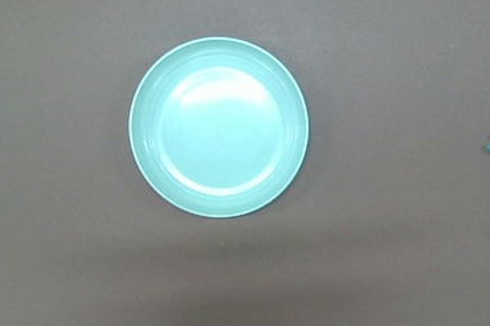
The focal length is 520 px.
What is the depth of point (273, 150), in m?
0.588
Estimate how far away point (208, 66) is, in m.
0.574
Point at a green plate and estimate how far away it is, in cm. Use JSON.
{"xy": [219, 119], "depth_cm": 58.4}
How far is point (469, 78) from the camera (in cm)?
58.5
